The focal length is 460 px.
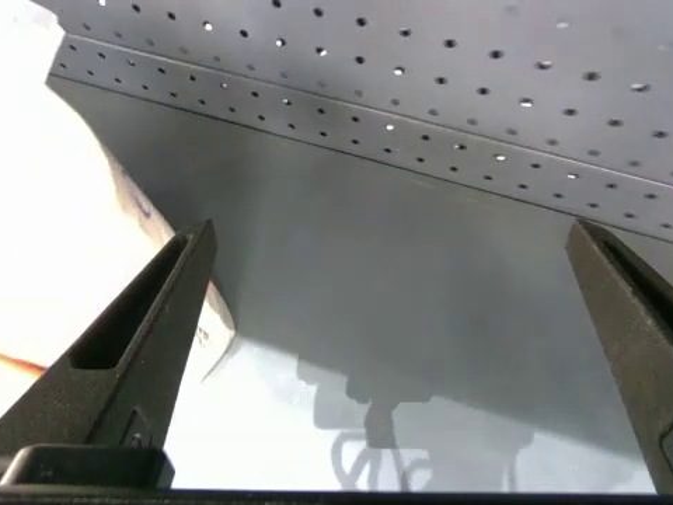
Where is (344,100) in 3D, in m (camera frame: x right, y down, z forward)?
(0.006, -0.103, 0.311)

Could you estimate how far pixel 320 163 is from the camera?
348mm

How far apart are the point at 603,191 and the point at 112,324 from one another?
0.302 m

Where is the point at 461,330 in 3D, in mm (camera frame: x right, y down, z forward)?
(78, 48, 284)

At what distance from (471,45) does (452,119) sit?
53 millimetres

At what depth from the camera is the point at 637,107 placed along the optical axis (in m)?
0.238

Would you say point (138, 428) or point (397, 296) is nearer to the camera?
point (138, 428)

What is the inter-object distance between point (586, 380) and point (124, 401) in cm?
27.1

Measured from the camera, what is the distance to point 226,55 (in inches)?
12.51

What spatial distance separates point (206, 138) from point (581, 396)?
12.33 inches

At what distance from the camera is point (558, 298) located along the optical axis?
292 millimetres

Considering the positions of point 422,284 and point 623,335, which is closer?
point 623,335

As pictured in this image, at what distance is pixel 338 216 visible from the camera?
32.5 cm

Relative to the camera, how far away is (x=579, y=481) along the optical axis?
244 millimetres

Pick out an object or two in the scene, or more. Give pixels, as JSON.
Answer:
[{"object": "white pack", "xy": [3, 211]}]

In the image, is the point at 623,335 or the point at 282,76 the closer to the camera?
the point at 623,335

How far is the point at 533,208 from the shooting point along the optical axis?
0.324m

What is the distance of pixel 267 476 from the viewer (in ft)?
0.811
